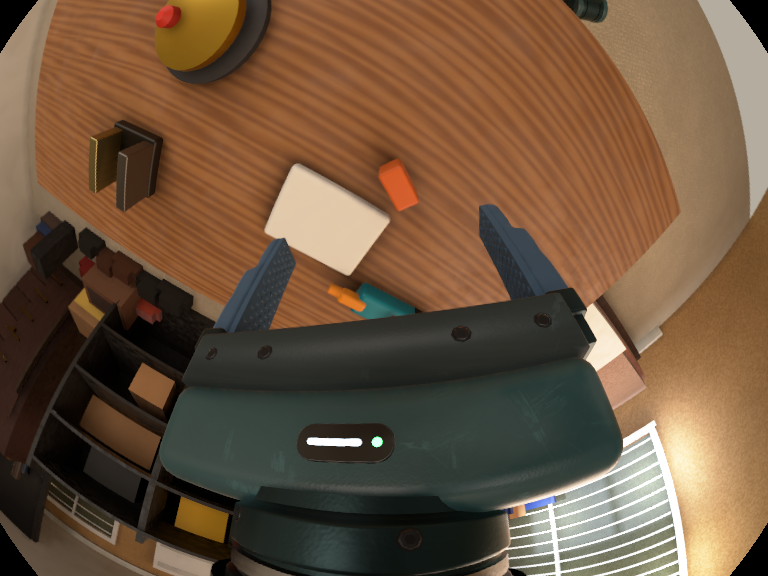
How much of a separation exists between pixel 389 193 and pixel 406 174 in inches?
1.12

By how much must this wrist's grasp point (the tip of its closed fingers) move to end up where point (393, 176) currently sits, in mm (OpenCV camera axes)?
(12, -88, 121)

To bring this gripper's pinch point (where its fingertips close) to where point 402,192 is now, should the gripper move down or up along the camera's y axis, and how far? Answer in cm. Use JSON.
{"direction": "up", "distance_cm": 7.4}

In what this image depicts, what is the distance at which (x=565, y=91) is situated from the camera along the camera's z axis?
0.705ft

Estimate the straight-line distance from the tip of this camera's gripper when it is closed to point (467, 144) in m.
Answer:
0.213

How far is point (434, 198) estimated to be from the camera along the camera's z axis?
0.325m

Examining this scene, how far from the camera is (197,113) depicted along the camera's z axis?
24.1cm

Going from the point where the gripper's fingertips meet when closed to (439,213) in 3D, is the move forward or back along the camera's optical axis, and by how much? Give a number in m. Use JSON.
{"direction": "forward", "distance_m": 0.189}

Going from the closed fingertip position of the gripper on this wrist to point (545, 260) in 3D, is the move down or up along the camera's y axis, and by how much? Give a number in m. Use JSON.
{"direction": "down", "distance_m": 0.020}

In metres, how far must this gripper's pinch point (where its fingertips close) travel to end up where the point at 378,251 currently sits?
0.231

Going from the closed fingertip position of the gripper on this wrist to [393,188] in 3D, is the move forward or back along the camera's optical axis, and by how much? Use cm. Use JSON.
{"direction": "forward", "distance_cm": 13.0}

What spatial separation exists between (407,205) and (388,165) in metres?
0.051

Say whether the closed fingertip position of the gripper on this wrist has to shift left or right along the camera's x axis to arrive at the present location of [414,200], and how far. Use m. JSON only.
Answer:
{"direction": "right", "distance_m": 0.035}

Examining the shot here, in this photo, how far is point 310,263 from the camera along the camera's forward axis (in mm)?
395

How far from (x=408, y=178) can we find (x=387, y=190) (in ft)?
0.088

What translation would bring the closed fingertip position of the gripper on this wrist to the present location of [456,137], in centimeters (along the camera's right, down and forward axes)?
(8.6, -14.4, 12.4)

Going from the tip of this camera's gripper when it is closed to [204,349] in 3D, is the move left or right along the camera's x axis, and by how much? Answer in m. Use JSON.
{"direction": "left", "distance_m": 0.055}

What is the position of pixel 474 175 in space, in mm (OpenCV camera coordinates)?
(112, -139, 302)

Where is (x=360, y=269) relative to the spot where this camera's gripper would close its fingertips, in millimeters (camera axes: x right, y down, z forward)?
(-33, 3, 250)

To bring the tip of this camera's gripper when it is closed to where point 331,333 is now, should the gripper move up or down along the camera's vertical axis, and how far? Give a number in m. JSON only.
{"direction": "down", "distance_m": 0.042}
